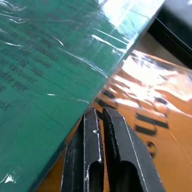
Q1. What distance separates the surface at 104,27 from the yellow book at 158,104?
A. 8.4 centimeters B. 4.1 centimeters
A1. A

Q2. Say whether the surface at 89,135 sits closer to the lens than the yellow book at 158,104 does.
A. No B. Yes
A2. B

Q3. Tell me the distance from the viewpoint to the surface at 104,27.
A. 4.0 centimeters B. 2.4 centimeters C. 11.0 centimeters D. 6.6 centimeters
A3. C

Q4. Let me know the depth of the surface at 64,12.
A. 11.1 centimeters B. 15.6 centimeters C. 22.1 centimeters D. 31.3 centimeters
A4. A

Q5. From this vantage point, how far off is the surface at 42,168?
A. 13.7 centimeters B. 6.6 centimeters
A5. B

